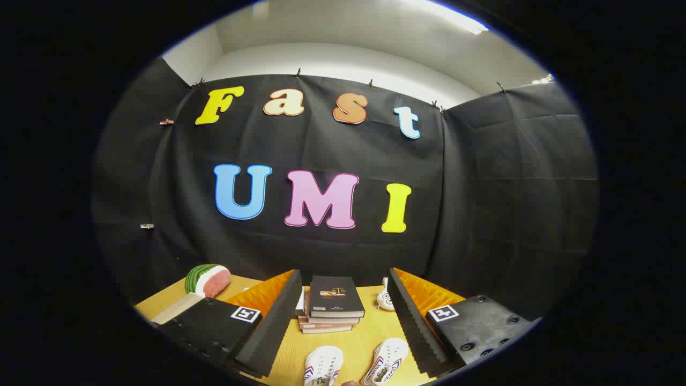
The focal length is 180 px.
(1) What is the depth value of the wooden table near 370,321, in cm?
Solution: I'd estimate 48.8 cm.
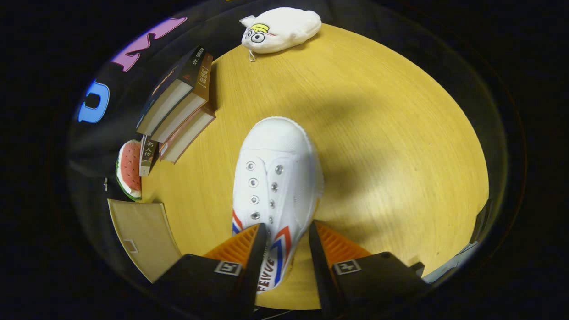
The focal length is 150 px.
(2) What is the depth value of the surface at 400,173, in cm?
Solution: I'd estimate 12.7 cm.
